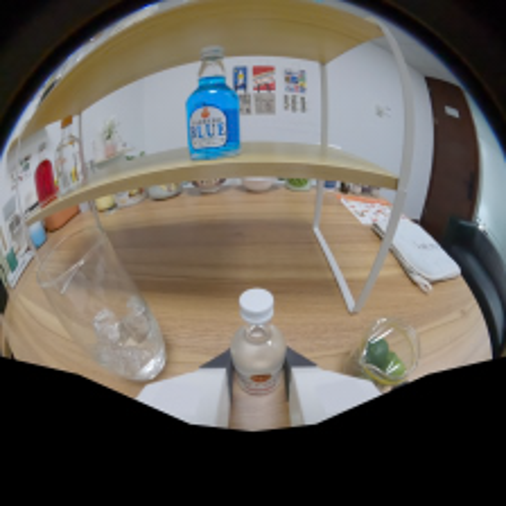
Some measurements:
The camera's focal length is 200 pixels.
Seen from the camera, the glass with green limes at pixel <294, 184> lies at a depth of 541 mm.
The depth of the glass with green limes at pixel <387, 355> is 112 mm.
